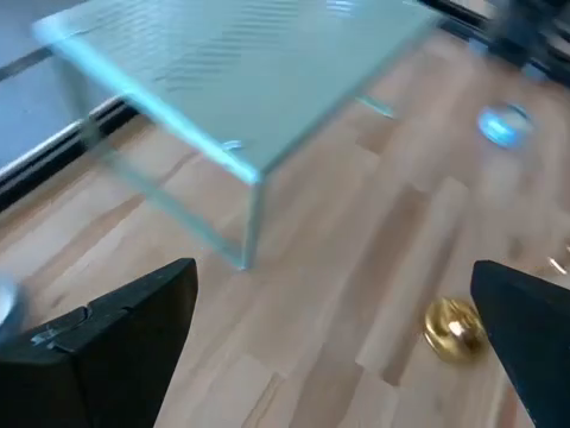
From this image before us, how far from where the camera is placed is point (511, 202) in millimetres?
482

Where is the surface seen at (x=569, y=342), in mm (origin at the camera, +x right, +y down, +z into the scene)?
(55, 25, 71)

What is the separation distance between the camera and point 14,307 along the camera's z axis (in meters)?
0.307

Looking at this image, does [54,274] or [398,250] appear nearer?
[54,274]

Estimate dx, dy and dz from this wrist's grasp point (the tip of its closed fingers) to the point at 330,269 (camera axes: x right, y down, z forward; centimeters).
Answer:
(3.3, 3.7, 28.8)

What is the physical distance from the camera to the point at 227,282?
1.232 feet

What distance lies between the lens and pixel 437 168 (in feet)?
1.637

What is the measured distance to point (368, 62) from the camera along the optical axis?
1.142 ft

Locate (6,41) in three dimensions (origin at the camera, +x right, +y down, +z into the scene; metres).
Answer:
(-1.245, -0.774, 1.764)

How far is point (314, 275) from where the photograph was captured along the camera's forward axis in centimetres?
39.1

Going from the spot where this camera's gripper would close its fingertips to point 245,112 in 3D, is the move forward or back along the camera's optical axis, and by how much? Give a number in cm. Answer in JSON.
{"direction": "forward", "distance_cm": 18.1}

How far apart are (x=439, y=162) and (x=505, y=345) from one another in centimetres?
45.6

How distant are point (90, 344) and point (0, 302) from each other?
0.311m

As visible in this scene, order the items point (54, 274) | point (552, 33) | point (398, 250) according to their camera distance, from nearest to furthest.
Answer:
point (54, 274), point (398, 250), point (552, 33)

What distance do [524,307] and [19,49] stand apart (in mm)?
2202

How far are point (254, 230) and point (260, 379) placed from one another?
0.129 metres

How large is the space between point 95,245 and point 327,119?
0.252 meters

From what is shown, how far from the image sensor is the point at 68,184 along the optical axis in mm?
412

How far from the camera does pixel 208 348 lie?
33.8 centimetres

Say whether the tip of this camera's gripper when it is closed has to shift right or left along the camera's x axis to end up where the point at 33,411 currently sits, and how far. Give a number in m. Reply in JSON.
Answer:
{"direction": "left", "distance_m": 0.048}

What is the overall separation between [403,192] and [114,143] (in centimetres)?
34.7

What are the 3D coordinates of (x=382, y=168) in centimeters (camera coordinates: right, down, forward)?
(12.5, -5.8, 48.6)

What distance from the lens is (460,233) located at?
1.457ft

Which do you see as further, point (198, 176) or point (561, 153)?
point (561, 153)

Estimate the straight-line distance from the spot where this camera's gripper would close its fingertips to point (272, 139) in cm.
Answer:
18.6

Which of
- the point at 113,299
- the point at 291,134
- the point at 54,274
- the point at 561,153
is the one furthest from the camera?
the point at 561,153
